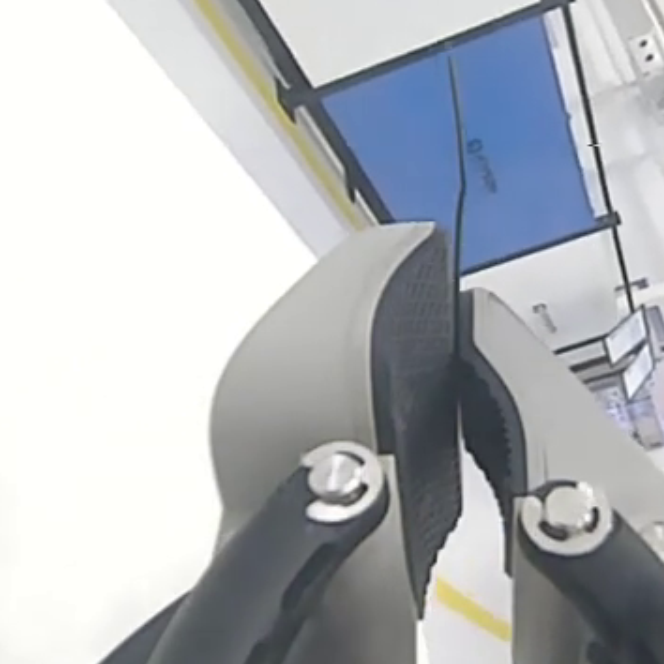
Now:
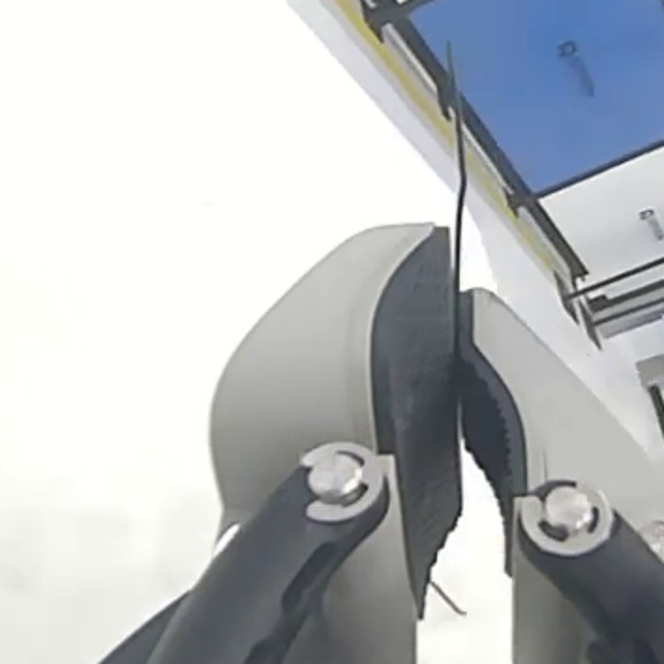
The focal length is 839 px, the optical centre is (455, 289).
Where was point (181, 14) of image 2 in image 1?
[98, 134]
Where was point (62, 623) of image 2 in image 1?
out of view
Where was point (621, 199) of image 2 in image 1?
[516, 292]
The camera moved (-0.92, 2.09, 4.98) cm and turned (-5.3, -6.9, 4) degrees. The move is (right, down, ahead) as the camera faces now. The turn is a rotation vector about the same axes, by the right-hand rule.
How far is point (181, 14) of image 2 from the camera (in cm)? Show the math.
Same point in image 1: (98, 134)
Lens distortion: small
Corrected for the turn = (98, 134) rotated by (5.3, 6.9, -4) degrees = (194, 82)
Disparity in y = 82 - 14 = 68 px
Pixels from centre = 82 - 289 = -207 px
Depth = (focal length × move down - pixels from centre × move ahead) / disparity = (839 × 2.09 - (-207) × 4.98) / 68 = (1753.51 - (-1030.86)) / 68 = 2784.37 / 68 = 40.9 cm
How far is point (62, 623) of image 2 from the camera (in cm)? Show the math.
Same point in image 1: out of view, so can't triangulate
Depth ≈ 22.6 cm
